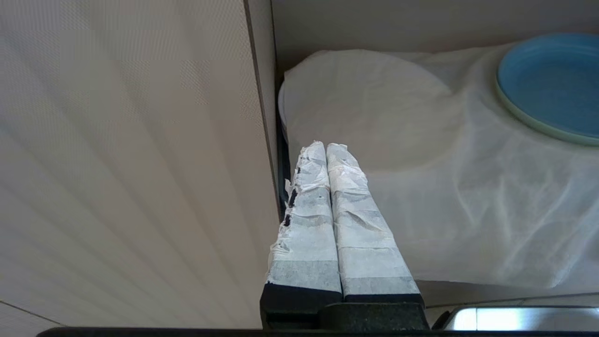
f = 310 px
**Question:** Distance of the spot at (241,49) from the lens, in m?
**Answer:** approx. 0.166 m

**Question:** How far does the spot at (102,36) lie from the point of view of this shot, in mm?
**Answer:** approx. 155 mm

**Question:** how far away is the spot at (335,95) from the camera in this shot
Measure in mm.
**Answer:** approx. 422 mm

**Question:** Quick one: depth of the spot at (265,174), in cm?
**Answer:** approx. 24.7 cm

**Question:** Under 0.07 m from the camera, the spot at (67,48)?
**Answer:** no

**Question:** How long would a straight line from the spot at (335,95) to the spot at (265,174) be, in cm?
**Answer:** approx. 21.9 cm

